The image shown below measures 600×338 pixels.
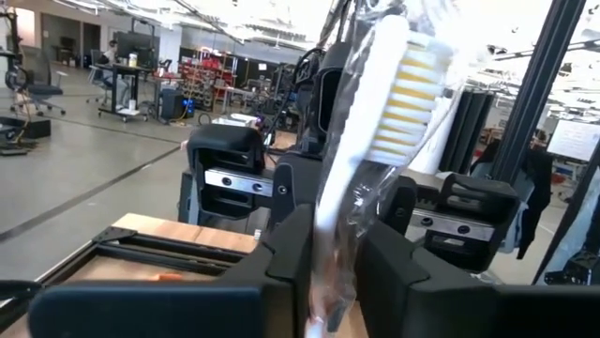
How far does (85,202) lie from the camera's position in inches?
97.89

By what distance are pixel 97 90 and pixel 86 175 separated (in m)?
3.174

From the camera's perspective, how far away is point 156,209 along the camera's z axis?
8.485ft

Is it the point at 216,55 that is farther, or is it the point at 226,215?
the point at 216,55

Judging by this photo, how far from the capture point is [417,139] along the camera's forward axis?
0.078 m

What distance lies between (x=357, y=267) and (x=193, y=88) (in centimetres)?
564.2

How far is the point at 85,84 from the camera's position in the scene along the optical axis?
5214mm

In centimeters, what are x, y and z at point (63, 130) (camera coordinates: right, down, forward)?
(-333.7, -57.9, 419.9)

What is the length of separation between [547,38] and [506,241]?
1.885 meters

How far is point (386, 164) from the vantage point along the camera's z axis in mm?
82

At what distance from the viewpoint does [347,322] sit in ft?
1.786

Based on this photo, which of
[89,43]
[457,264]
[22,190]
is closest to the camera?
[457,264]

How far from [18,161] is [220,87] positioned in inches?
113.67

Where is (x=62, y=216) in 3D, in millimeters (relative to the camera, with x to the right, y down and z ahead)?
(-1778, 333, 2228)

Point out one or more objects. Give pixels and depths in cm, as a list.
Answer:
- wrapped toothbrush [376,161]: 8.0 cm

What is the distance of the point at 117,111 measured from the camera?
524.4 centimetres

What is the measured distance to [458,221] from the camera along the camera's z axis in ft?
0.564

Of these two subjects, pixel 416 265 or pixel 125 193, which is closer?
pixel 416 265
